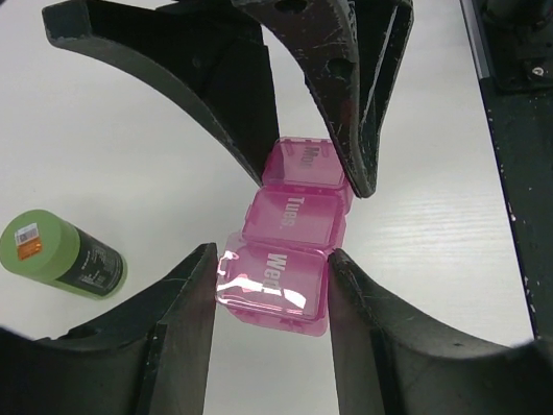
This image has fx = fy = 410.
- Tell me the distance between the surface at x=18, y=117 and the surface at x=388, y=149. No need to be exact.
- 43 centimeters
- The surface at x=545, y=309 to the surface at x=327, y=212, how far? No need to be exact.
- 26 centimeters
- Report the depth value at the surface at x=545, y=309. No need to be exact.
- 32 centimeters
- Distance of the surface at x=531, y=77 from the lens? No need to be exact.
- 40 centimeters
